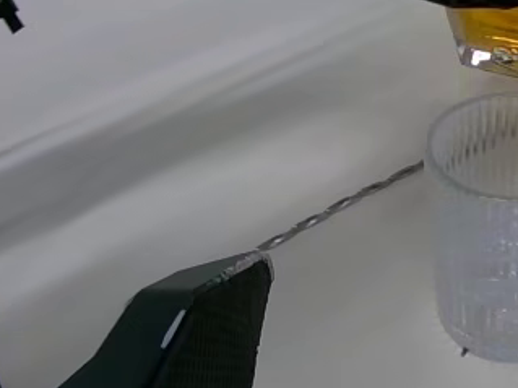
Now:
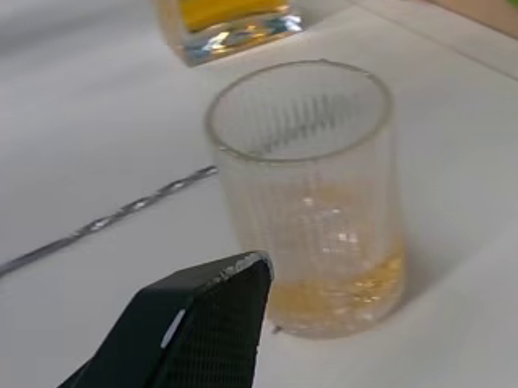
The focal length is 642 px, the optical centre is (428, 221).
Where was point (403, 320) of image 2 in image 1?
out of view
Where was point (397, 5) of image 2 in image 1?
out of view
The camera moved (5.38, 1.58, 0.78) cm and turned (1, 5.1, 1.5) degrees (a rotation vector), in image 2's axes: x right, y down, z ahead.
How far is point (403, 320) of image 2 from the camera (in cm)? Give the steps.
In image 1: out of view, so can't triangulate
Estimated depth ≈ 27.5 cm
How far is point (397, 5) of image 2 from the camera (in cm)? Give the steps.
In image 1: out of view, so can't triangulate
Estimated depth ≈ 49.7 cm
